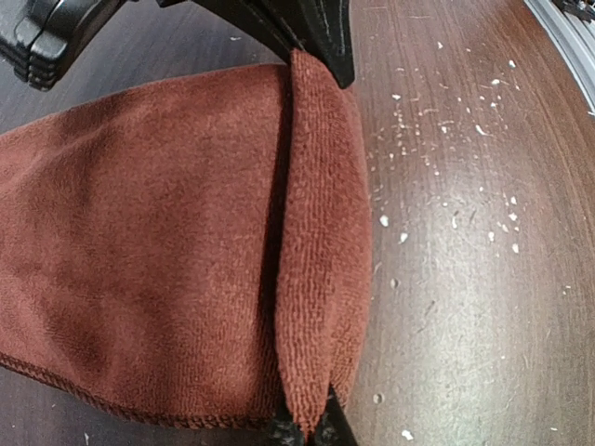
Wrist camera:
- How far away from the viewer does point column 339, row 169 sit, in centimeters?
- The camera is 10.0 centimeters from point column 339, row 169.
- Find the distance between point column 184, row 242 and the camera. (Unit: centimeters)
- Its depth is about 10.8 centimeters.
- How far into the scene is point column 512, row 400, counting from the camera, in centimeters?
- I'd say 9.4 centimeters.
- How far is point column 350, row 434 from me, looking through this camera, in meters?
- I'd say 0.062 meters.
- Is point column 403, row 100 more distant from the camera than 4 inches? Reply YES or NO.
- YES
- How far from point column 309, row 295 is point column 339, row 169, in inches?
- roughly 1.6 inches
